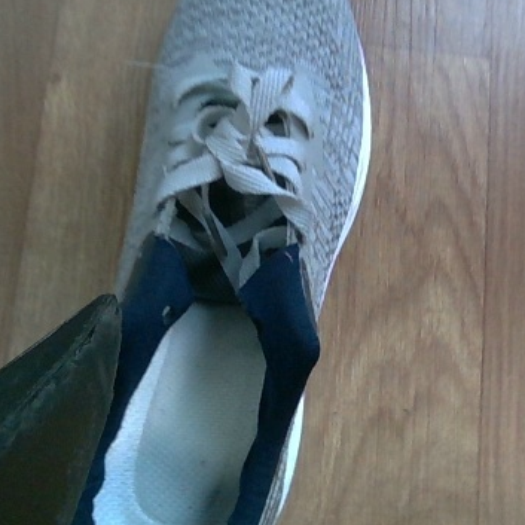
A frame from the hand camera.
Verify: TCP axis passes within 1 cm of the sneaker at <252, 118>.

No.

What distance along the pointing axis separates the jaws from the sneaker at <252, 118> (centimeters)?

8.8 cm from the fingertips.

